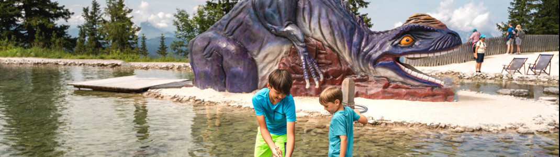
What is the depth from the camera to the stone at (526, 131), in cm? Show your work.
Opposite edges: (516, 130), (534, 132)
True size parallel to the image plane ≈ 28.6 cm
Apparent size = sqrt((534 - 516)^2 + (132 - 130)^2) = 18 px
Focal length ≈ 380 px
Distance = focal length * true size / apparent size = 380 * 28.6 / 18 = 603.8 cm
